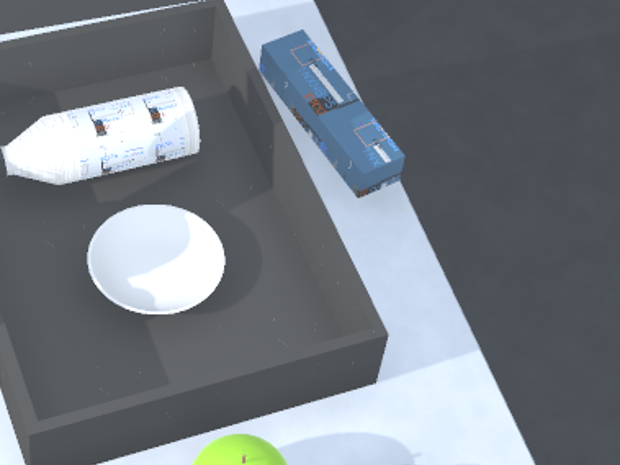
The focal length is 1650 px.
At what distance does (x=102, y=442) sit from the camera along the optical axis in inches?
51.51

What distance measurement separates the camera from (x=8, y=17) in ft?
6.843

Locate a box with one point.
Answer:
[331,113]

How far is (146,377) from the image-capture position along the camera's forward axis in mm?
1383

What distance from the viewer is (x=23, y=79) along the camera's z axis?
153.2 centimetres

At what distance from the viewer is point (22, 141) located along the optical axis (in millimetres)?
1457

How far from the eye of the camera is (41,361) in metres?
1.382

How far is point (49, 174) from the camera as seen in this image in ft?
4.789

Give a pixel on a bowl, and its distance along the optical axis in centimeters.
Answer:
(156, 259), 145.2 centimeters
